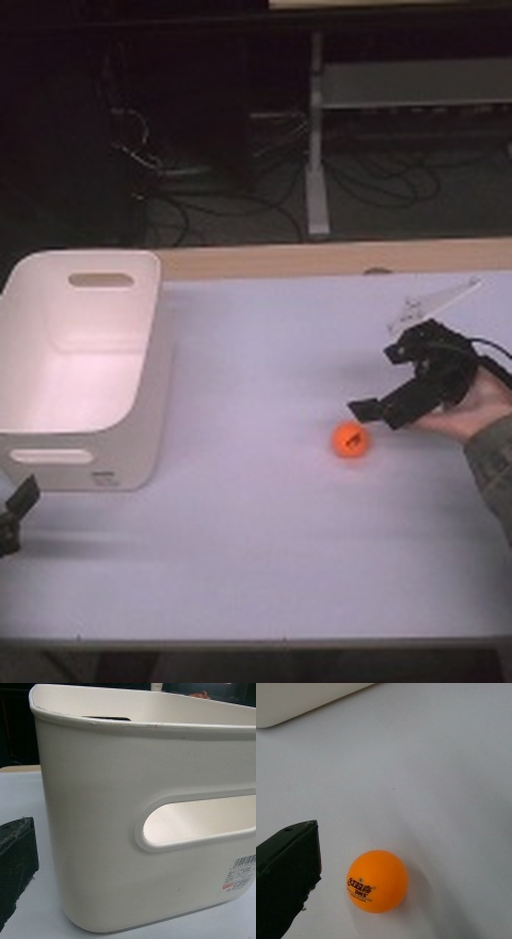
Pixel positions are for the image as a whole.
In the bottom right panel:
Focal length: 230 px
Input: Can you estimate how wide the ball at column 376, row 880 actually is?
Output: 3.8 centimetres.
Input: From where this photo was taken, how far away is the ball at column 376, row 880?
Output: 13.6 centimetres.
